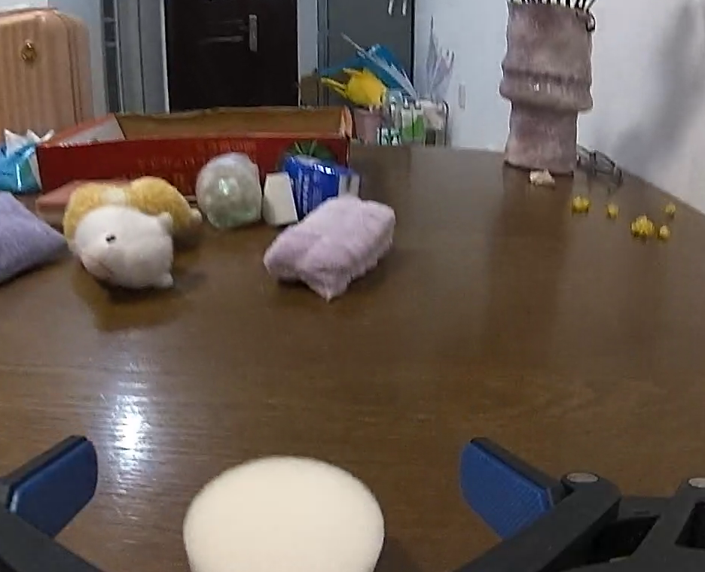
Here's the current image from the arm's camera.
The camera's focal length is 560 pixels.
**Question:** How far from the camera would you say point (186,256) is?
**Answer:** 42.0 cm

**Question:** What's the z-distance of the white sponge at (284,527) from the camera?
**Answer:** 14.5 cm

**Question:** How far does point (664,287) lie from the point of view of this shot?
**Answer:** 41.4 cm

